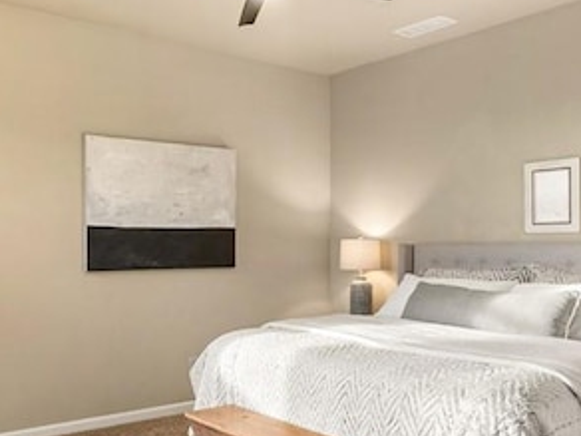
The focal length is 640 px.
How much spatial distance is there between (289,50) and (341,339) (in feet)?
8.80

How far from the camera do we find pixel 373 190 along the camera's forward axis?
544cm

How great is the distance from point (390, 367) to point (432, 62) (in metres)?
3.06

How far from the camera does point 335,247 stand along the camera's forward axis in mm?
5769

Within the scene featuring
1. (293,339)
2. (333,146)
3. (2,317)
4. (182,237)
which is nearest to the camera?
(293,339)

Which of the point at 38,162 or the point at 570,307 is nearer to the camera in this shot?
the point at 570,307

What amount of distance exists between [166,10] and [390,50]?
1870 mm

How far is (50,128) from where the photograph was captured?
4151 mm

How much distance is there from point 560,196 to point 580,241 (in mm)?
334

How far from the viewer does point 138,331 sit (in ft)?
14.8

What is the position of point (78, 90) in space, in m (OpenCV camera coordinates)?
(-1.44, -0.85, 4.30)

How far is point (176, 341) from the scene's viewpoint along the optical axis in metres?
4.69

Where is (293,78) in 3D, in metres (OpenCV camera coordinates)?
(0.01, -1.19, 5.61)

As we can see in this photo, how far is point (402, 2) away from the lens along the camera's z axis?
4181 mm

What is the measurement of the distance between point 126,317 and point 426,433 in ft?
8.77

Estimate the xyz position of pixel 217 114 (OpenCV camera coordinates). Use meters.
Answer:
(-0.58, -0.80, 5.05)

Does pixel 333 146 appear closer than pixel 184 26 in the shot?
No

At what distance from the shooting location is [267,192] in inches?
211

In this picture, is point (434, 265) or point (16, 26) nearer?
point (16, 26)

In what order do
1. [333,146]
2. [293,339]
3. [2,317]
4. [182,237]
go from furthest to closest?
1. [333,146]
2. [182,237]
3. [2,317]
4. [293,339]

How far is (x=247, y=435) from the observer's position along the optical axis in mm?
2655

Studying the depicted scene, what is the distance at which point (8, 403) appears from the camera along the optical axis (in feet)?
12.7

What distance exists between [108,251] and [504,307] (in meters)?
2.58
